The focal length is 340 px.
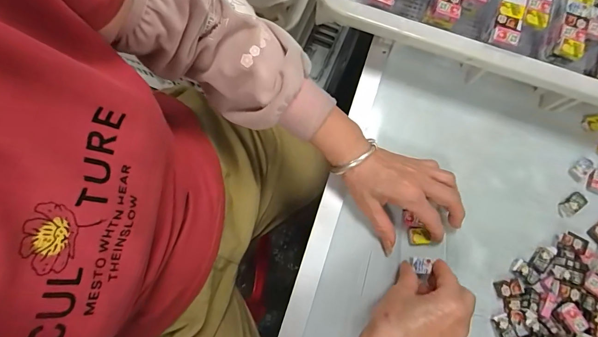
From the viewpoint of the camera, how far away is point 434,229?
0.36m

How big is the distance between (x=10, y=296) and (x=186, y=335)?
0.24 meters

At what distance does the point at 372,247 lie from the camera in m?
0.38

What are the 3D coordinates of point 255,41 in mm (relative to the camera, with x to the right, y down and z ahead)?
(-39, -114, 306)

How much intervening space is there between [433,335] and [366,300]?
3.95 inches

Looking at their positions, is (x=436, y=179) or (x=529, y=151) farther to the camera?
(x=529, y=151)

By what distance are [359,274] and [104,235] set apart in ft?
0.86

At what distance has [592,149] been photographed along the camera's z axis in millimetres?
412

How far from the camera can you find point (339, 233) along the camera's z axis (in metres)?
0.39

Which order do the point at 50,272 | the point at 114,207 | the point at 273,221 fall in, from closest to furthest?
the point at 50,272
the point at 114,207
the point at 273,221

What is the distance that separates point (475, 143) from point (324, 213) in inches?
7.95

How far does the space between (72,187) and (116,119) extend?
0.164 ft

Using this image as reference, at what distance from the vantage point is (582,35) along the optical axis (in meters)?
0.37

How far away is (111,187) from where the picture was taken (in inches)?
8.69

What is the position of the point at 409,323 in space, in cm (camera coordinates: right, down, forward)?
(9.1, 12.6, 27.7)

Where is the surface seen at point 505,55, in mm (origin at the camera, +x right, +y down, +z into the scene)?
(217, -119, 361)

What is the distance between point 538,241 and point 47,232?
0.46m

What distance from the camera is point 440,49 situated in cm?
37.0

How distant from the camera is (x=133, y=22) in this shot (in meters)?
0.26

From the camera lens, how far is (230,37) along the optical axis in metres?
0.30

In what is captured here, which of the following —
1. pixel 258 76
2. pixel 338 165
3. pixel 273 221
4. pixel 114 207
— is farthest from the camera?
pixel 273 221

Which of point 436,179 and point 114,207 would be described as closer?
point 114,207

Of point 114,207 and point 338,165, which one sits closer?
point 114,207
